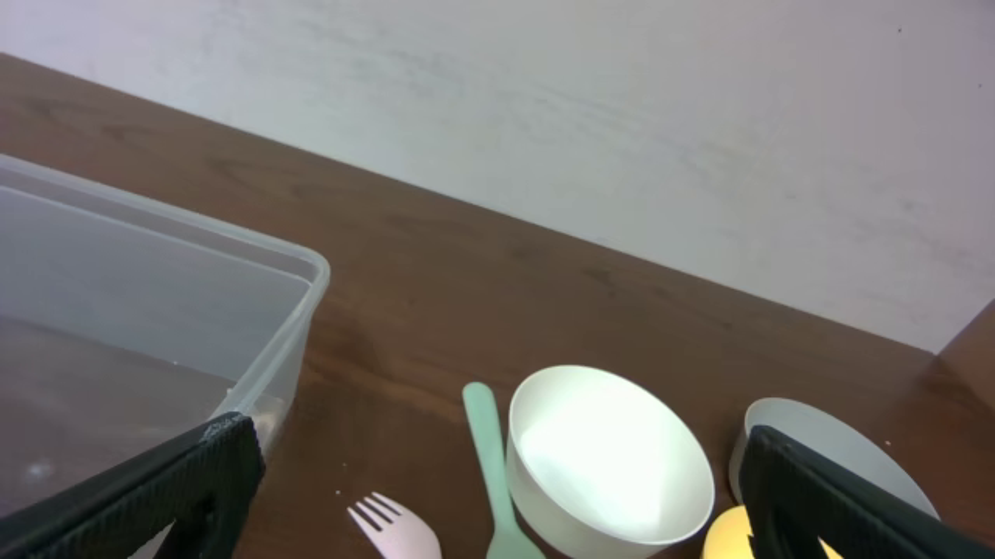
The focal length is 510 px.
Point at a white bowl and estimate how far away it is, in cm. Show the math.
Position in the image: (610, 472)
Edge pixels: (507, 461), (706, 461)
Size in pixels = 706 - 507 = 199 px
Physical size: about 11.7 cm
Depth = focal length * physical size / size in pixels = 510 * 11.7 / 199 = 30.0 cm
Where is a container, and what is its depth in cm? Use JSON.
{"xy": [160, 300], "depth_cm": 28.5}
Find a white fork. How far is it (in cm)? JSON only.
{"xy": [398, 533], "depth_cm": 24.4}
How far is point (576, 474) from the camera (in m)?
0.317
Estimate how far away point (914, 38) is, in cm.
47.0
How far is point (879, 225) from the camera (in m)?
0.555
